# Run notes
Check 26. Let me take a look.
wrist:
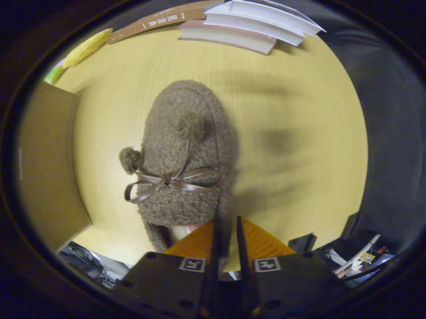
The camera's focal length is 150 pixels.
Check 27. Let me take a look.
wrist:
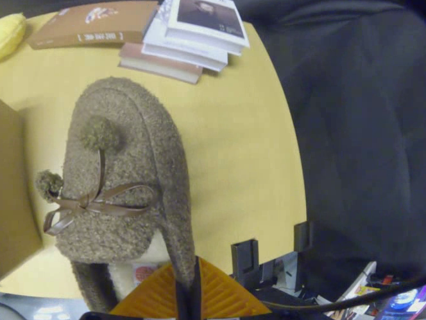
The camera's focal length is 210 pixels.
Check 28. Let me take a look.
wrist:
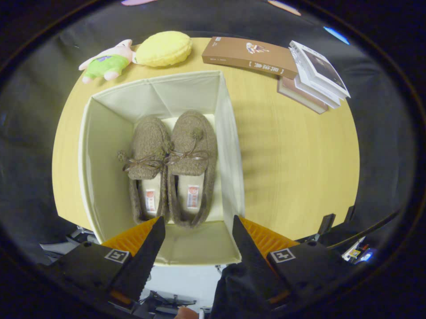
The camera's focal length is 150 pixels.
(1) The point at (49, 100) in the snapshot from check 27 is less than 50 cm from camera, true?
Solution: Yes.
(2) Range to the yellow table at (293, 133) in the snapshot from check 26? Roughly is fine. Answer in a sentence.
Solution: The picture puts the yellow table at (293, 133) in the snapshot from check 26 at a depth of 18 cm.
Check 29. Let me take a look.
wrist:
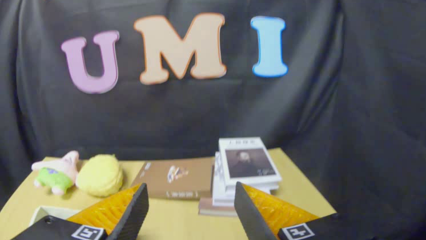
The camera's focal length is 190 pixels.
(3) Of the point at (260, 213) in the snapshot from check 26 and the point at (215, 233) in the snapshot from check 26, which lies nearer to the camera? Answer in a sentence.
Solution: Of the point at (260, 213) in the snapshot from check 26 and the point at (215, 233) in the snapshot from check 26, the shallower in depth is the point at (215, 233) in the snapshot from check 26.
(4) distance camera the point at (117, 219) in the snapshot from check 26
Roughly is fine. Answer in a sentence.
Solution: In camera coordinates, the point at (117, 219) in the snapshot from check 26 has a depth of 17 cm.
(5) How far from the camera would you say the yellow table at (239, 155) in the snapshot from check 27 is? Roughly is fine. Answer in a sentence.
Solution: The camera's distance to the yellow table at (239, 155) in the snapshot from check 27 comes out to 42 cm.
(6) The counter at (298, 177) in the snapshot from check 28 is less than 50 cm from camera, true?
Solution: Yes.
